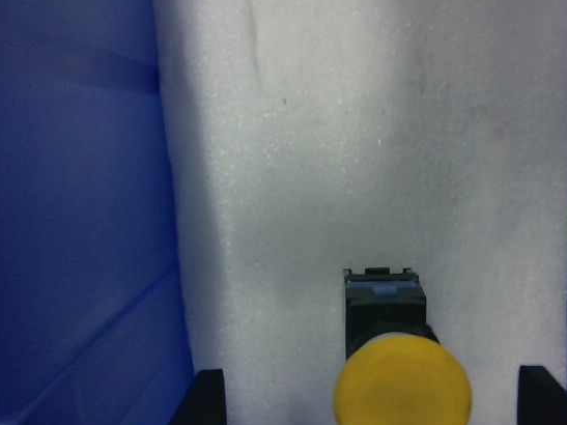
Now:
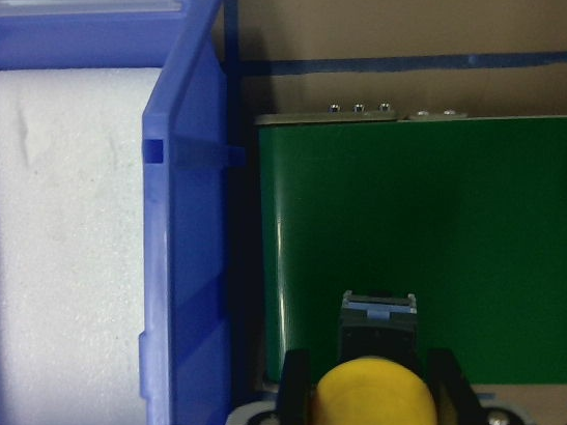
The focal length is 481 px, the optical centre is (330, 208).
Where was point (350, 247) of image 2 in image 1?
out of view
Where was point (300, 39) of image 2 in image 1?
out of view
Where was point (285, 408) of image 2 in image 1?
on the gripper
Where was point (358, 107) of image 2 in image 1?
out of view
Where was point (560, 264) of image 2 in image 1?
out of view
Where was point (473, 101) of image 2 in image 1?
out of view
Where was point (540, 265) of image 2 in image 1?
out of view
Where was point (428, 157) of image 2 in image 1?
out of view
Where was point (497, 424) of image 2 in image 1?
on the gripper
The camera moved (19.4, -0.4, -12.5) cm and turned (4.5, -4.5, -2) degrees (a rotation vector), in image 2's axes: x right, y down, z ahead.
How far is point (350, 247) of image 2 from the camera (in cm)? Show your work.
Same point in image 1: out of view, so can't triangulate
Depth ≈ 27.1 cm
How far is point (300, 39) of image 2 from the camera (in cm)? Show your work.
Same point in image 1: out of view, so can't triangulate
Depth ≈ 33.3 cm
